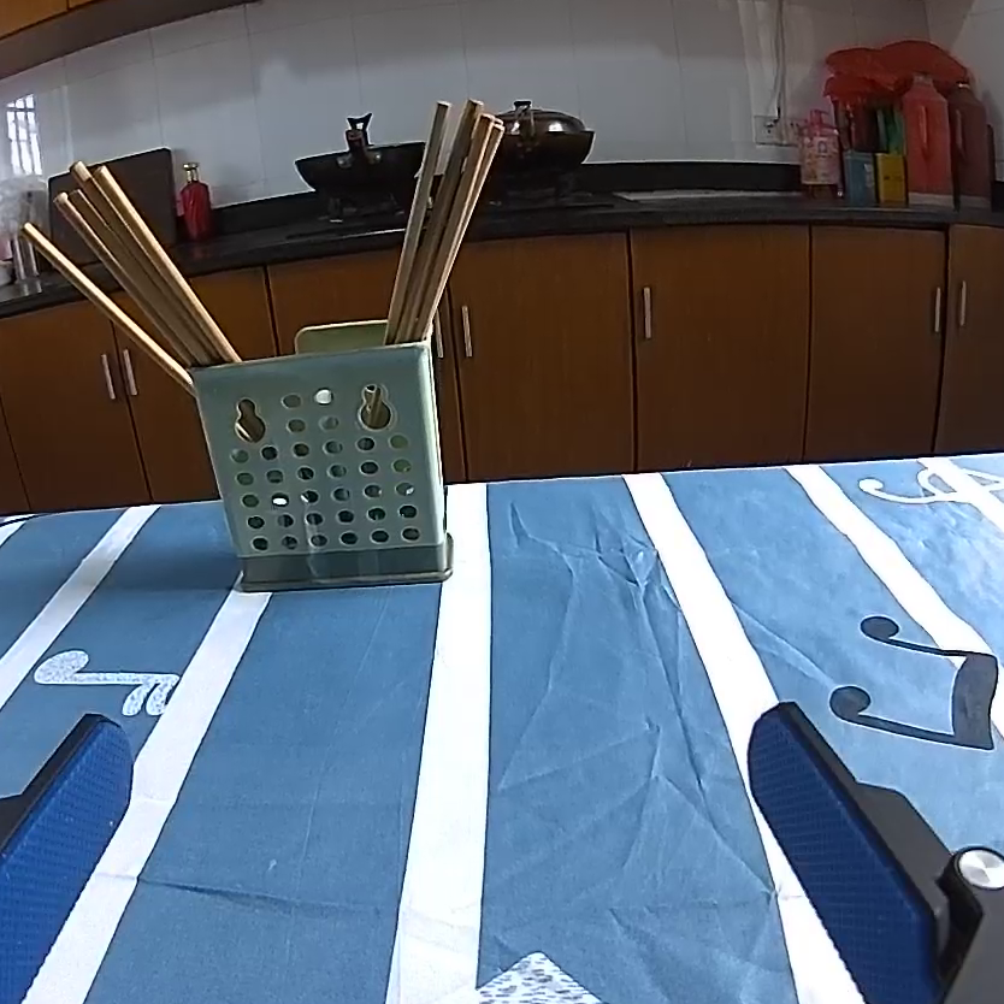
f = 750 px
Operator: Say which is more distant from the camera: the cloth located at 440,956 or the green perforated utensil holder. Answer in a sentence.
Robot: Measured from the camera, the farther of the cloth located at 440,956 and the green perforated utensil holder is the green perforated utensil holder.
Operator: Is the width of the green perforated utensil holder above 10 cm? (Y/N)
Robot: Y
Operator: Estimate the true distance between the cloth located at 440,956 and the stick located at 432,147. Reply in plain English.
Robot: Straight-line distance, the cloth located at 440,956 to the stick located at 432,147: 32.5 cm.
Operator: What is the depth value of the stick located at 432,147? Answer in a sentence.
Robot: The distance between the lens and the stick located at 432,147 is 31.1 cm.
